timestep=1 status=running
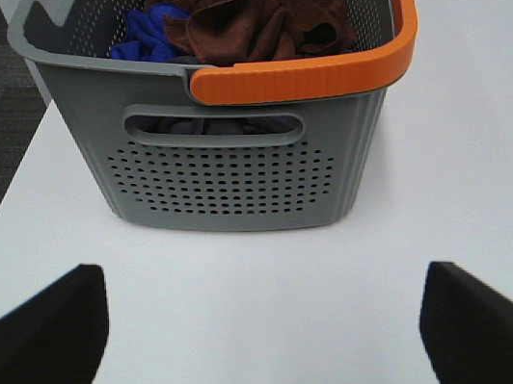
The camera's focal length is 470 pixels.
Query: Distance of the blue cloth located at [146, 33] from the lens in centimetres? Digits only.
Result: 47.9
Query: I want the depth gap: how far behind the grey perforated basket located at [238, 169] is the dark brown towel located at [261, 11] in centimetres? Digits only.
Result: 6.5
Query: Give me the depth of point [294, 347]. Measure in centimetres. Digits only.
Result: 36.7
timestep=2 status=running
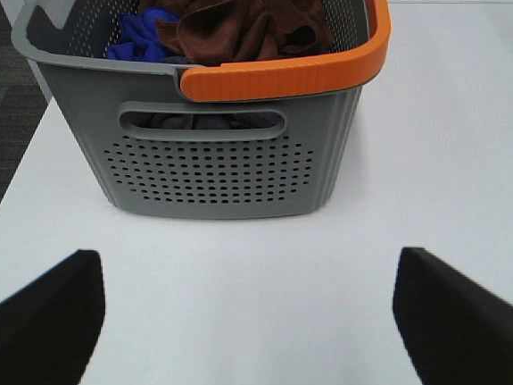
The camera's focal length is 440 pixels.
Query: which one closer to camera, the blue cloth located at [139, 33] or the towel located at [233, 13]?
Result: towel
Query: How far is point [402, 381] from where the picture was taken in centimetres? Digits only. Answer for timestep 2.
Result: 34.6
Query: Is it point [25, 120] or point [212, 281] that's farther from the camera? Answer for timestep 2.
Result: point [25, 120]
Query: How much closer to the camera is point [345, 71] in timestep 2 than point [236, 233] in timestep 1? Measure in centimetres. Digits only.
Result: 15.2
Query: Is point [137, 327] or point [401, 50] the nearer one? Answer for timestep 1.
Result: point [401, 50]
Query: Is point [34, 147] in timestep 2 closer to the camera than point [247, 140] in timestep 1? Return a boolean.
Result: false
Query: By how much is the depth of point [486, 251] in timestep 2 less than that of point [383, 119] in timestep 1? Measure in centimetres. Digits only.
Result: 10.8
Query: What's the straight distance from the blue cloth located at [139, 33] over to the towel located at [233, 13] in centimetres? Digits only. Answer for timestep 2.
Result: 12.8
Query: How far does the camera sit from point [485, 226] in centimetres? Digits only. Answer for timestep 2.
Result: 43.1
